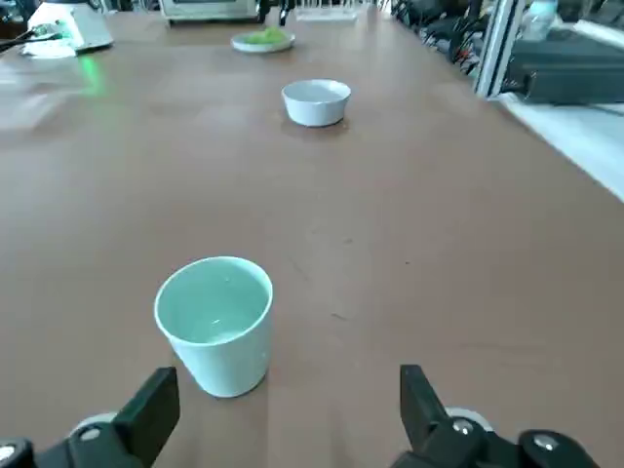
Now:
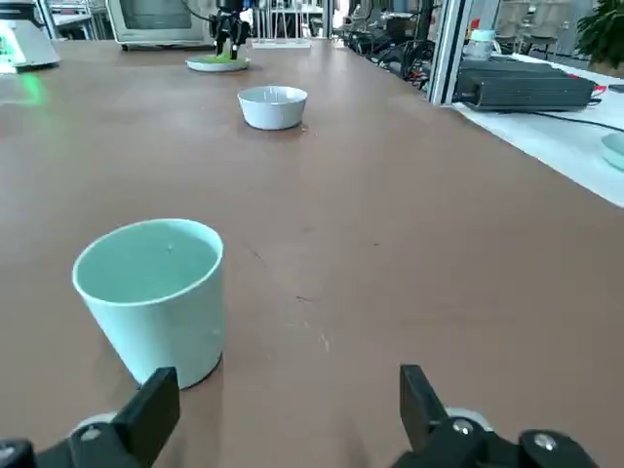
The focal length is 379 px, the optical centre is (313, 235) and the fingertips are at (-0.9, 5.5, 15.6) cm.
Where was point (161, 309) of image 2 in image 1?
[227, 347]
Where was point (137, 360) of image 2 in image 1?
[207, 380]
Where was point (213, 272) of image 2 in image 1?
[264, 316]
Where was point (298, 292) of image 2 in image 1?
[334, 310]
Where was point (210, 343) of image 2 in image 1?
[258, 362]
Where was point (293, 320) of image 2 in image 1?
[329, 337]
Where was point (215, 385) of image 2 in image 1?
[262, 396]
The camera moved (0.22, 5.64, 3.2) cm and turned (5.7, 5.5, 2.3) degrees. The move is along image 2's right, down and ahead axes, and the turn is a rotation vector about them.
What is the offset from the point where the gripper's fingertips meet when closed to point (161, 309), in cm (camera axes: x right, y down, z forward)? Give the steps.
In image 1: (227, 347)
Lens distortion: small
Without the rotation = (227, 347) rotated by (-5.7, -5.5, -2.3) degrees = (190, 398)
Shift in y = 398 - 309 = 89 px
Pixels from centre = 398 - 235 = 163 px
Depth = (focal length * move down - pixels from centre * move ahead) / shift = (379 * 5.64 - 163 * 3.2) / 89 = (2137.56 - 521.6) / 89 = 1615.96 / 89 = 18.2 cm
Right of the camera = (x - centre x) * depth / focal length = (161 - 313) * 18.2 / 379 = -7.3 cm
Down from the camera = (y - centre y) * depth / focal length = (309 - 235) * 18.2 / 379 = 3.6 cm
Offset = (right, down, depth) - fingertips = (-7.3, 3.6, 18.2) - (-0.9, 5.5, 15.6) = (-6.4, -1.9, 2.6) cm
Would closing now pinch that exact spot? no
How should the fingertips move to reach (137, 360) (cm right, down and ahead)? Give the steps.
In image 1: (207, 380)
Lens distortion: small
Without the rotation = (207, 380) rotated by (-5.7, -5.5, -2.3) degrees = (168, 436)
Shift in y = 436 - 360 = 76 px
Pixels from centre = 436 - 235 = 201 px
Depth = (focal length * move down - pixels from centre * move ahead) / shift = (379 * 5.64 - 201 * 3.2) / 76 = (2137.56 - 643.2) / 76 = 1494.36 / 76 = 19.7 cm
Right of the camera = (x - centre x) * depth / focal length = (137 - 313) * 19.7 / 379 = -9.1 cm
Down from the camera = (y - centre y) * depth / focal length = (360 - 235) * 19.7 / 379 = 6.5 cm
Offset = (right, down, depth) - fingertips = (-9.1, 6.5, 19.7) - (-0.9, 5.5, 15.6) = (-8.2, 1.0, 4.1) cm
Would closing now pinch that exact spot? no
